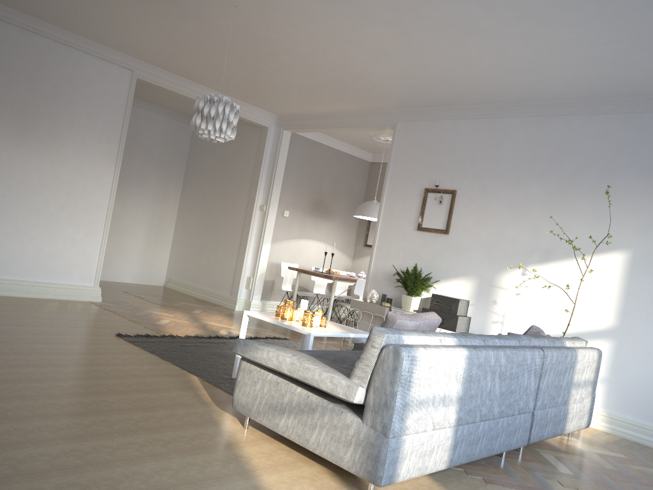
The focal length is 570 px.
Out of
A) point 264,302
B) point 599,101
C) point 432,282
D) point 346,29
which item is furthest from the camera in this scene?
point 264,302

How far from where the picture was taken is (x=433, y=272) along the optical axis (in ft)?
19.6

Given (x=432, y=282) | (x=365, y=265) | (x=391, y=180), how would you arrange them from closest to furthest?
1. (x=432, y=282)
2. (x=391, y=180)
3. (x=365, y=265)

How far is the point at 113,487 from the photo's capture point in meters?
2.16

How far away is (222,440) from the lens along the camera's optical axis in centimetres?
286

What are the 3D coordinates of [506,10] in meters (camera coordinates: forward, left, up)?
(3.67, -1.17, 1.58)

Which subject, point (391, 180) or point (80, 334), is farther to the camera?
point (391, 180)

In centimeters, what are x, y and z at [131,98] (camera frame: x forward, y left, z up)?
(648, 223, 178)

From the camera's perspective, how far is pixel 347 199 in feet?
30.5

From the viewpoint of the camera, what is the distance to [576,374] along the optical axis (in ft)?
12.8

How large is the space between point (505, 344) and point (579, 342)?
124 cm

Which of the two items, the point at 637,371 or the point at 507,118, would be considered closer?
the point at 637,371

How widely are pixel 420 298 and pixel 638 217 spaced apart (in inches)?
84.5

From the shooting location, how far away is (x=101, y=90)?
245 inches

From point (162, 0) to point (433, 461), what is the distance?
13.1 feet

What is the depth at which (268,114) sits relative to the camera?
7.80 meters

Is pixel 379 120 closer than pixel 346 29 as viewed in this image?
No

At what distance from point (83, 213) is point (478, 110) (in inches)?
173

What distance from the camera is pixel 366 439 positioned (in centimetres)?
245

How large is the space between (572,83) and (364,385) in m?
3.52

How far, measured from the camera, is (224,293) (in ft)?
26.8

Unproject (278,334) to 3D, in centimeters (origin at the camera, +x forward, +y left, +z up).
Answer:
(656, 55, -93)

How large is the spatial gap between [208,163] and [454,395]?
22.8ft
